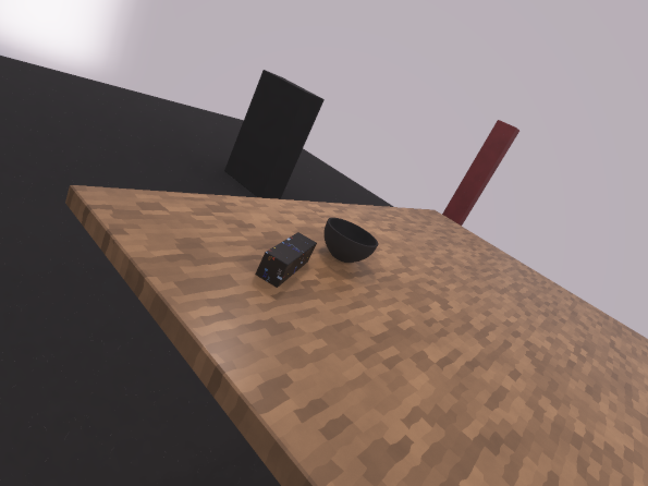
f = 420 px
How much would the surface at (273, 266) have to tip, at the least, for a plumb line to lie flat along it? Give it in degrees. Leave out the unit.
0
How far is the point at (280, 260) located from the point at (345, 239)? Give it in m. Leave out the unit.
0.171
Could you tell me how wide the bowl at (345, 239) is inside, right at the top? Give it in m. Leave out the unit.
0.089
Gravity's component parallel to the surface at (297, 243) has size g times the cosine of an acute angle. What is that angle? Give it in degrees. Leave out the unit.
90
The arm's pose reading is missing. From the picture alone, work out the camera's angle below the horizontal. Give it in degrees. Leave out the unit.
20
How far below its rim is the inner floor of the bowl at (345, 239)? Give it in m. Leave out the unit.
0.049
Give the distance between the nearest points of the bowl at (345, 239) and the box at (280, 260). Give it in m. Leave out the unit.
0.050
